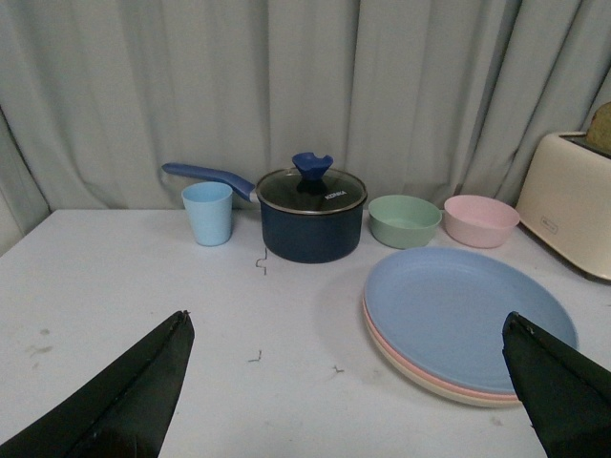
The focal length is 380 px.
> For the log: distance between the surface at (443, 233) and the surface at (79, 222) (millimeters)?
About 640 millimeters.
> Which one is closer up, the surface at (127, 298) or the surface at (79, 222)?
The surface at (127, 298).
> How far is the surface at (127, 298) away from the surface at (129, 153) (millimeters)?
About 253 millimeters.
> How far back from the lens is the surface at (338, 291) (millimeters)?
About 518 millimeters.
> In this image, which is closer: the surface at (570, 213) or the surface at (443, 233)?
The surface at (570, 213).
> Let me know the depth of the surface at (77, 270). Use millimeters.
About 547 millimeters.
